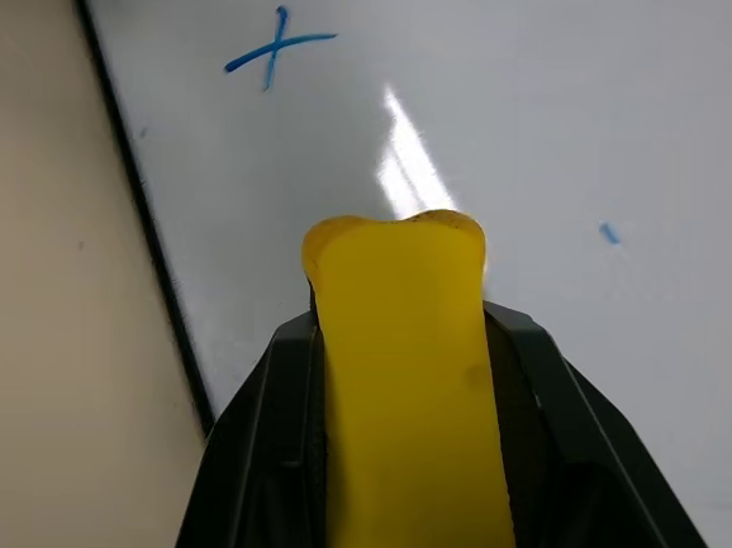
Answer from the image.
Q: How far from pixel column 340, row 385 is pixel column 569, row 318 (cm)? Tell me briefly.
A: The estimated distance from pixel column 340, row 385 to pixel column 569, row 318 is 6.1 centimeters.
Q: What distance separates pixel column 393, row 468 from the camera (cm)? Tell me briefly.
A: Along the camera's viewing axis, pixel column 393, row 468 is 7.4 centimeters out.
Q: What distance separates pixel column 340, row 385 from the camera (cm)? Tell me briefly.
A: The estimated depth of pixel column 340, row 385 from the camera is 7.9 centimeters.
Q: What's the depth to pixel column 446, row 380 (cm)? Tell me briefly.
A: The distance from the camera to pixel column 446, row 380 is 8.0 centimeters.
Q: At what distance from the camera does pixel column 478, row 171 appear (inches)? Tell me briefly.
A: The z-distance from the camera to pixel column 478, row 171 is 4.9 inches.
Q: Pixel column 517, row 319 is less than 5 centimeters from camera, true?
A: no
